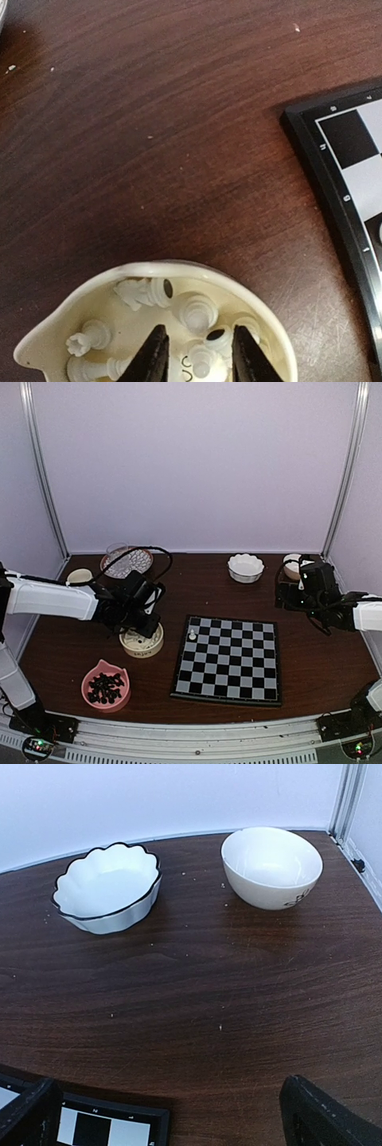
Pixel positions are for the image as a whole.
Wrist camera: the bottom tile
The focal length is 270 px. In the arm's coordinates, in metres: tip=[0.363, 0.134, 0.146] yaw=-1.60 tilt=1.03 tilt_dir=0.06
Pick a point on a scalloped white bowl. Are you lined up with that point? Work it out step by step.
Scalloped white bowl: pixel (107, 919)
Going straight down, the gripper lands at: (195, 1109)
Gap right in the image ≈ -0.080 m
Gap up in the image ≈ 0.187 m
Image right, in the arm's axes = (cos(yaw), sin(yaw)) = (cos(-1.60), sin(-1.60)) = (-0.029, -1.000)
Image up, in the arm's axes = (-sin(yaw), cos(yaw)) = (1.000, -0.029)
Move = gap right × image right + gap up × image up = -0.080 × (-0.029, -1.000) + 0.187 × (1.000, -0.029) = (0.189, 0.075) m
New position = tip + move = (0.363, 0.134) + (0.189, 0.075) = (0.552, 0.209) m
Distance to move = √(0.189² + 0.075²) = 0.203 m
Lined up (within 0.02 m)? 0.203 ≥ 0.02, so no
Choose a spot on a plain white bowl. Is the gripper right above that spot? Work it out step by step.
Plain white bowl: pixel (270, 895)
Going straight down, the gripper lands at: (195, 1109)
Gap right in the image ≈ 0.092 m
Gap up in the image ≈ 0.185 m
Image right, in the arm's axes = (cos(yaw), sin(yaw)) = (cos(-1.60), sin(-1.60)) = (-0.029, -1.000)
Image up, in the arm's axes = (-sin(yaw), cos(yaw)) = (1.000, -0.029)
Move = gap right × image right + gap up × image up = 0.092 × (-0.029, -1.000) + 0.185 × (1.000, -0.029) = (0.182, -0.097) m
New position = tip + move = (0.363, 0.134) + (0.182, -0.097) = (0.545, 0.037) m
Distance to move = √(0.182² + (-0.097)²) = 0.206 m
Lined up (within 0.02 m)? 0.206 ≥ 0.02, so no
